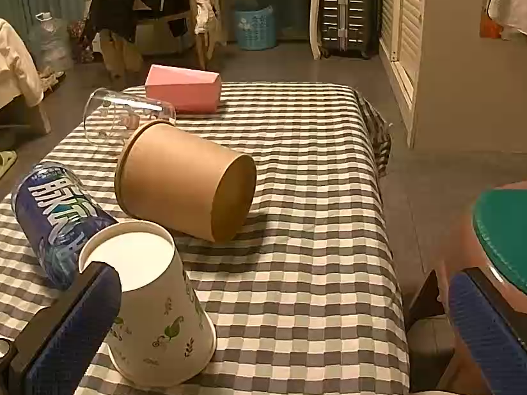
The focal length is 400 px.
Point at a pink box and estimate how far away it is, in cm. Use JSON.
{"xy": [184, 87], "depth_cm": 50.4}
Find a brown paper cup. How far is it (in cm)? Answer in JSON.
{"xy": [184, 176], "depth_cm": 27.4}
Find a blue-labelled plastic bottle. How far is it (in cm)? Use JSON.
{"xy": [55, 216], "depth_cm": 23.2}
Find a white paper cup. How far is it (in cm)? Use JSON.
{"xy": [153, 300], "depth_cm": 17.1}
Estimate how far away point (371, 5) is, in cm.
226.2
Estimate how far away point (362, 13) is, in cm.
225.3
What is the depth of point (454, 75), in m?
1.251
